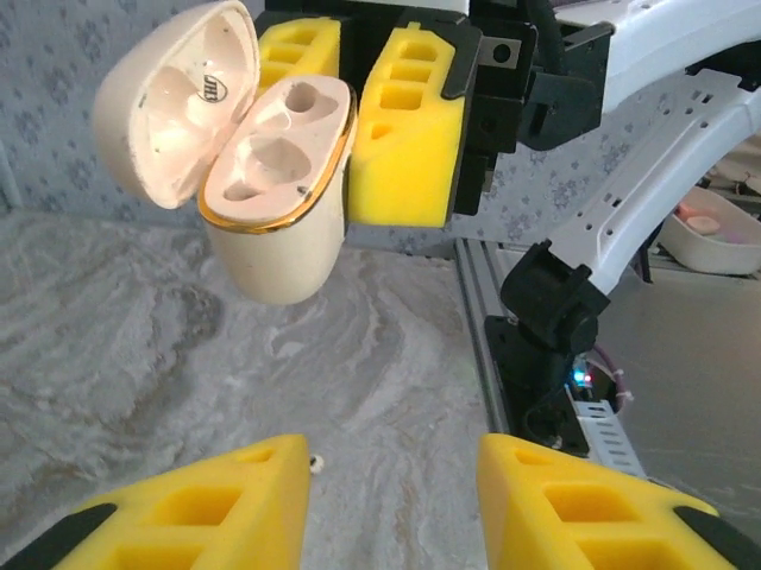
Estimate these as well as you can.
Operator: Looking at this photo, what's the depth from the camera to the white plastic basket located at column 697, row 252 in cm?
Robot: 73.3cm.
